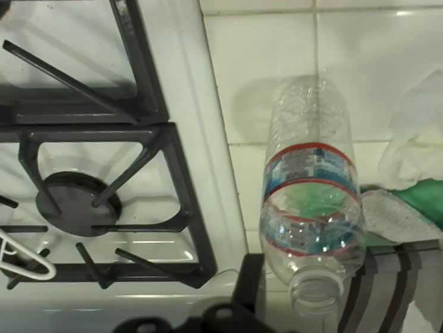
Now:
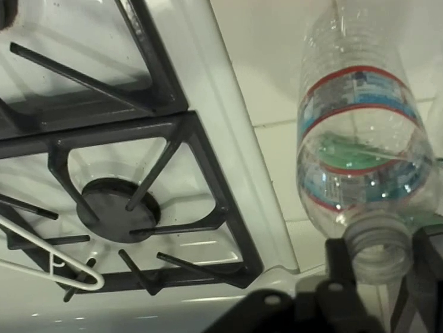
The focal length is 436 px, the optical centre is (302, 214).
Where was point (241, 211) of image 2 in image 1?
[203, 216]
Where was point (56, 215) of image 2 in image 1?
[16, 203]
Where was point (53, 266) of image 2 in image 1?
[4, 253]
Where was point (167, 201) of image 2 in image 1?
[130, 199]
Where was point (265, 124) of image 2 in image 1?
[239, 143]
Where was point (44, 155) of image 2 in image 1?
[13, 145]
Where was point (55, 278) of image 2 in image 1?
[2, 265]
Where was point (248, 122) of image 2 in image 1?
[224, 138]
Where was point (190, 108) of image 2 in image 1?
[170, 119]
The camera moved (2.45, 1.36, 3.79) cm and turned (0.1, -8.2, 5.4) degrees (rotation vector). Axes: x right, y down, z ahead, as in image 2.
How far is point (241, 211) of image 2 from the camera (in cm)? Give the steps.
Same point in image 1: (203, 216)
Lens distortion: small
With the camera's turn undone = (203, 216) rotated by (-0.1, 8.2, -5.4) degrees = (268, 223)
Shift in x = 268 - 241 = 27 px
Pixels from centre = 268 - 302 = -34 px
Depth = (focal length × move right - pixels from centre × move ahead) / shift = (436 × 2.45 - (-34) × 3.79) / 27 = (1068.2 - (-128.86)) / 27 = 1197.06 / 27 = 44.3 cm
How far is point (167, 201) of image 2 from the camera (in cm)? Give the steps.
Same point in image 1: (130, 199)
Lens distortion: small
With the camera's turn undone = (130, 199) rotated by (-0.1, 8.2, -5.4) degrees = (198, 213)
Shift in x = 198 - 167 = 31 px
Pixels from centre = 198 - 302 = -104 px
Depth = (focal length × move right - pixels from centre × move ahead) / shift = (436 × 2.45 - (-104) × 3.79) / 31 = (1068.2 - (-394.16)) / 31 = 1462.36 / 31 = 47.2 cm
